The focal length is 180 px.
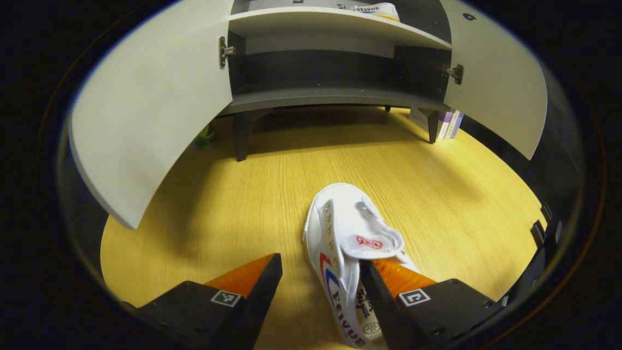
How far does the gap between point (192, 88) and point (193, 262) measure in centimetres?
22.7

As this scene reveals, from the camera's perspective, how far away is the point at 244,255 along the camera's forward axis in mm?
176

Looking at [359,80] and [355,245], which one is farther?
[359,80]

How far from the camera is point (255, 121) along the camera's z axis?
458mm

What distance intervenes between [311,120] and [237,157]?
240 mm

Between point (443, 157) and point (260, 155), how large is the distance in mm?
426

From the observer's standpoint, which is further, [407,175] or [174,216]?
[407,175]

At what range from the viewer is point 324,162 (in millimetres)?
313

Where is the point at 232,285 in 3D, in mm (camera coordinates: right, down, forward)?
(-50, 78, 79)

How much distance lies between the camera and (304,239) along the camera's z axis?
0.192 metres

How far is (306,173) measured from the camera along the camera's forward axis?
11.42 inches

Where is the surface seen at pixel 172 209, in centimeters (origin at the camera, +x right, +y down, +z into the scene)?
(-23.3, 6.4, 21.9)

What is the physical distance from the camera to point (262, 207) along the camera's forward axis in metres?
0.234

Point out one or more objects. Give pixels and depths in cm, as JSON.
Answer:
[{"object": "floor", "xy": [242, 195], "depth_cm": 25.1}, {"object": "white shoe", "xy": [348, 249], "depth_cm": 12.2}]

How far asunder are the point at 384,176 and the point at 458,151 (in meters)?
0.314

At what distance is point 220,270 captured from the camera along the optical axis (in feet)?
0.514

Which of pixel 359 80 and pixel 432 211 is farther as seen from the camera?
pixel 359 80

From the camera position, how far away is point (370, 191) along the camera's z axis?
0.258 m
